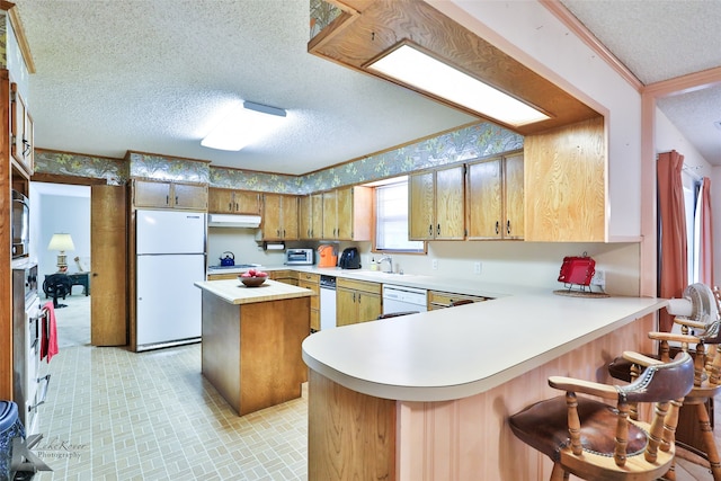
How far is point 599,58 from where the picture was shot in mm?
1992

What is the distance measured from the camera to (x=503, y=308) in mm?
2113

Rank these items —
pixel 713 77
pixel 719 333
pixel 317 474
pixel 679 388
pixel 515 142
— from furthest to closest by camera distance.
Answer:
pixel 515 142 > pixel 713 77 > pixel 719 333 > pixel 317 474 > pixel 679 388

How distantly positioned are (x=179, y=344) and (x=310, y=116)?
3.31 metres

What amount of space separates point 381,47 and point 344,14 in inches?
7.5

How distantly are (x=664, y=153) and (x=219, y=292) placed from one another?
3.61m

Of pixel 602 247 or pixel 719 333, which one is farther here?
pixel 602 247

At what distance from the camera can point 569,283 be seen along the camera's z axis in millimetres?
2584

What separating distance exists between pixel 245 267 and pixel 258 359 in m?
2.64

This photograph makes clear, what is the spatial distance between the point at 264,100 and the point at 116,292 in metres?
3.40

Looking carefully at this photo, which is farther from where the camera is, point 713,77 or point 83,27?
point 713,77

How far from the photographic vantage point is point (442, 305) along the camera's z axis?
3.15 metres

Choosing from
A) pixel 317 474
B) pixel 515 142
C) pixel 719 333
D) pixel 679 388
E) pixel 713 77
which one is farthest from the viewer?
pixel 515 142

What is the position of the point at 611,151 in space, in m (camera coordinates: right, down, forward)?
(1.49, -0.53, 2.12)

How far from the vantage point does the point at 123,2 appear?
1.61 meters

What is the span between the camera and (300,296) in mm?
2979

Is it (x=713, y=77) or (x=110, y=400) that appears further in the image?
(x=110, y=400)

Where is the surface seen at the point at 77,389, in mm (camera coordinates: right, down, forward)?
(-2513, 1319, 3162)

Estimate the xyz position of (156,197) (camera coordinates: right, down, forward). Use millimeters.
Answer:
(-2510, -525, 4375)

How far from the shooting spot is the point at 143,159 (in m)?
4.36

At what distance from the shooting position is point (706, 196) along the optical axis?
4051 millimetres

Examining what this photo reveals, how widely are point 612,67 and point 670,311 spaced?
1.65m

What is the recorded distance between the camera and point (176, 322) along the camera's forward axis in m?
4.43
